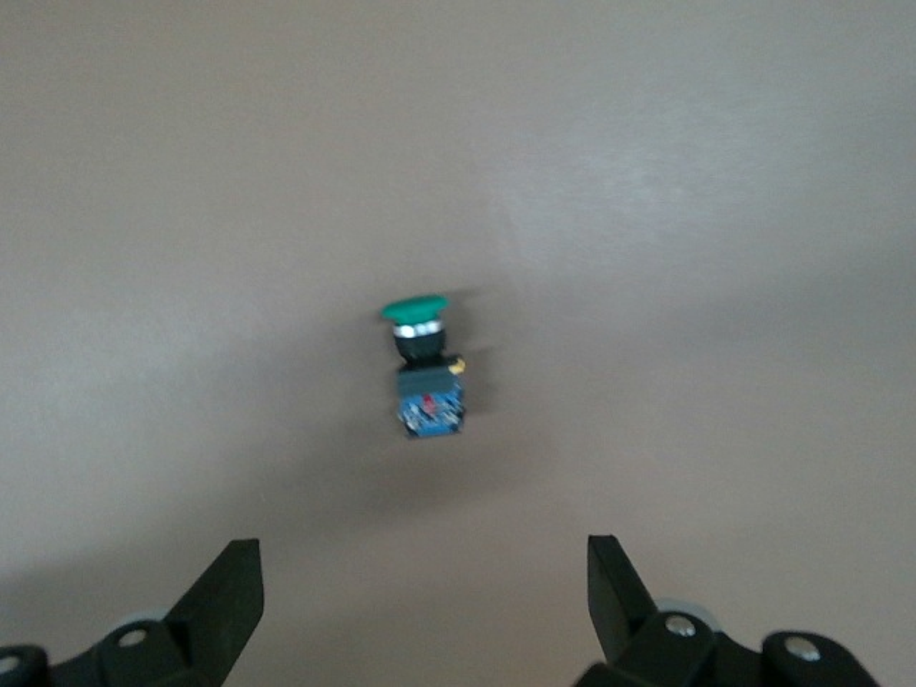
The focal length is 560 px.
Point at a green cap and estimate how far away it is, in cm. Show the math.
Position in the image: (421, 308)
Edge pixels: (384, 317), (449, 303)
Span in the image = √((449 − 384)² + (317 − 303)²) = 66 px
Real span ≈ 3.7 cm
Distance from the camera = focal length × real span ÷ span in the image = 560 × 3.7 ÷ 66 = 31.4 cm
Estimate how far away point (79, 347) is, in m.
0.359
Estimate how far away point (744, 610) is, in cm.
34.4
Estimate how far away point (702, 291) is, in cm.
31.6
